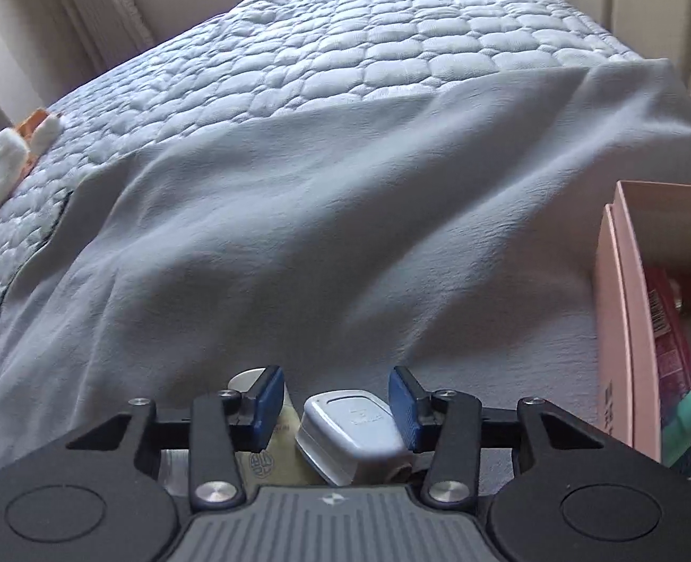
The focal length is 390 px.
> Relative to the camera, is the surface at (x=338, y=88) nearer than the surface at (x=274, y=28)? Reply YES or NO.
YES
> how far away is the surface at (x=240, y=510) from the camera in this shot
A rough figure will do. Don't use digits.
five centimetres
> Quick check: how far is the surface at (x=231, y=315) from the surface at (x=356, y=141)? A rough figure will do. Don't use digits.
sixteen centimetres
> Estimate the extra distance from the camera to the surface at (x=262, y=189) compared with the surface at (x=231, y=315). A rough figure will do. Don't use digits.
seven centimetres
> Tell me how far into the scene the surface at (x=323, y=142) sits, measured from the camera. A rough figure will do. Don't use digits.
twenty-nine centimetres
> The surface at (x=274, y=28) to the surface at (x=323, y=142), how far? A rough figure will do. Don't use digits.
fifty-one centimetres
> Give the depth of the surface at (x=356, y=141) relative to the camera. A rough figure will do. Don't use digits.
twenty-eight centimetres
